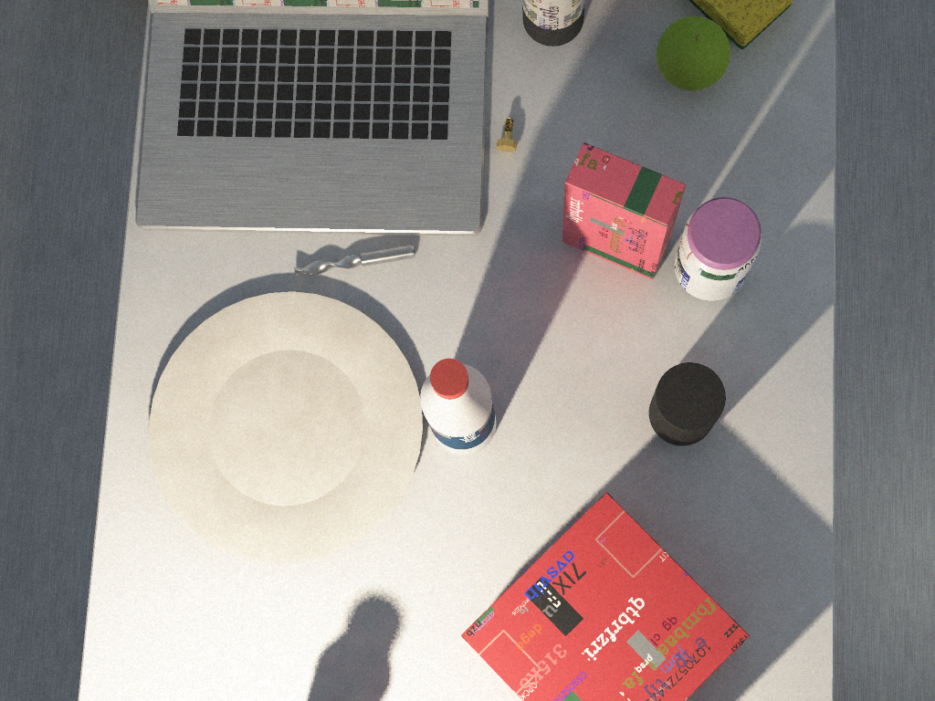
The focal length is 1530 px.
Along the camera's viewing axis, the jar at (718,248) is 1.32 meters out.
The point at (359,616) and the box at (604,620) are 0.23 meters apart.
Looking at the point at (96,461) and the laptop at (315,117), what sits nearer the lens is the laptop at (315,117).
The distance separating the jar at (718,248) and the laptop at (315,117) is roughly 0.42 meters.
